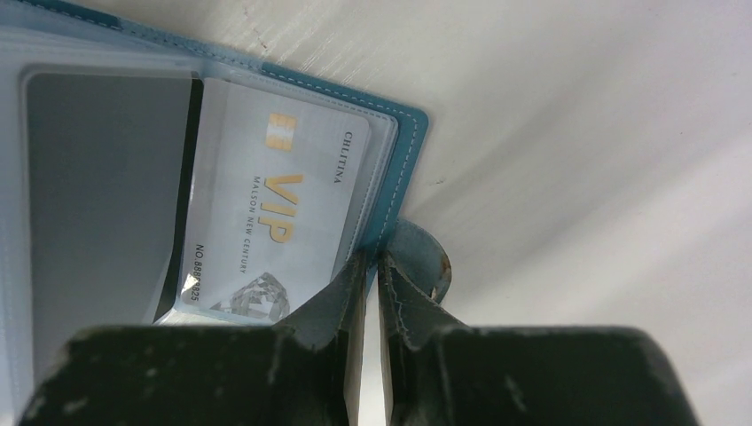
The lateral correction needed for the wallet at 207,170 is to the left.
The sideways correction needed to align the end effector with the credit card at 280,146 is 0.029m to the left.
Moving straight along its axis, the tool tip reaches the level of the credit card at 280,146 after 0.014m.
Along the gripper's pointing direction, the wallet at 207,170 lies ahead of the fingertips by 0.009m.
